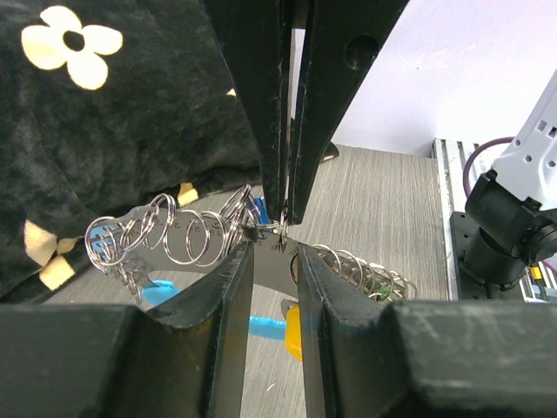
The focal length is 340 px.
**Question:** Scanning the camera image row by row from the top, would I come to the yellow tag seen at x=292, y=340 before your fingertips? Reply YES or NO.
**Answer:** NO

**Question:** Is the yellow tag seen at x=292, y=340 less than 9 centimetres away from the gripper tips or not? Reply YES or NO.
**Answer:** YES

